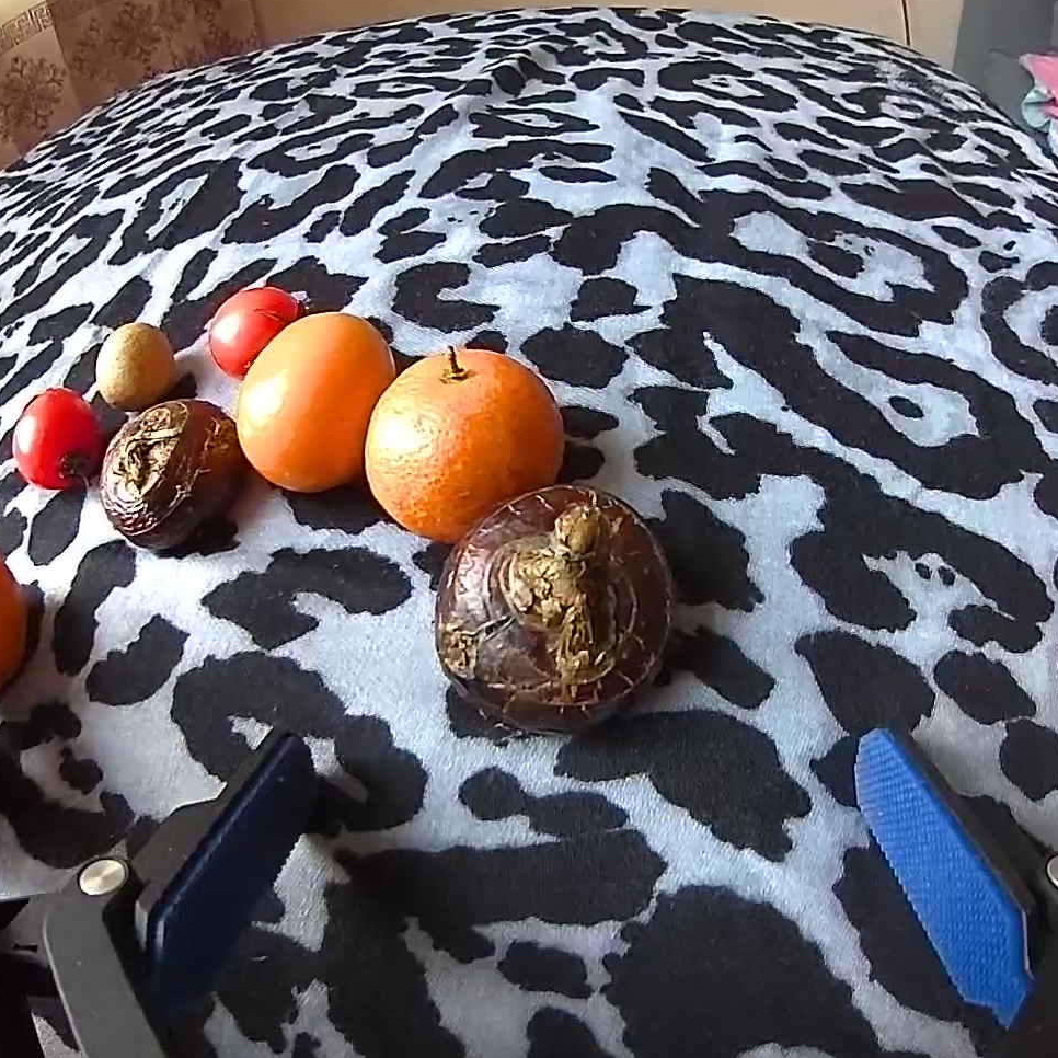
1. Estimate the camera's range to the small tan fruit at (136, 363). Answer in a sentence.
In this image, the depth of the small tan fruit at (136, 363) is roughly 158 millimetres.
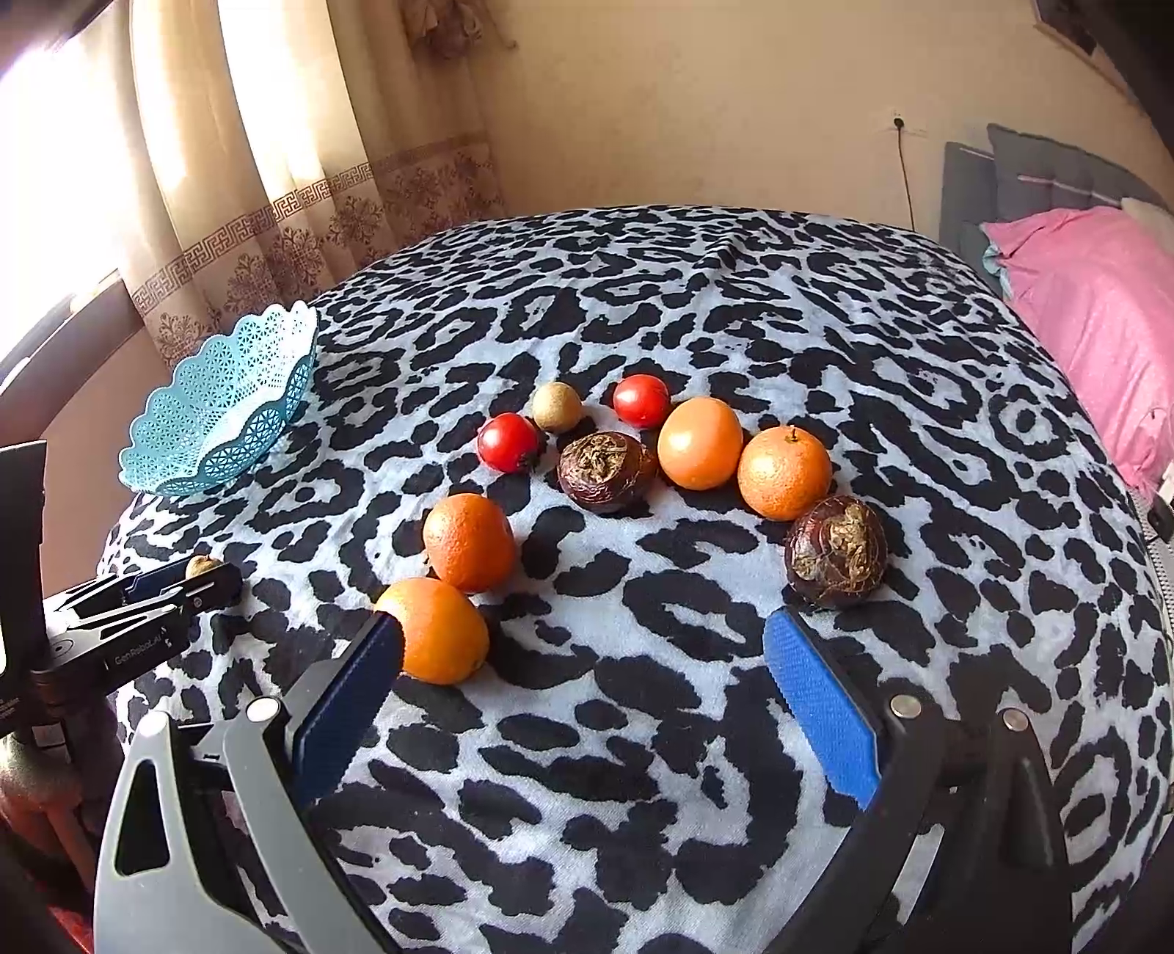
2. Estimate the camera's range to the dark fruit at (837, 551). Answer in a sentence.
In this image, the depth of the dark fruit at (837, 551) is roughly 140 millimetres.
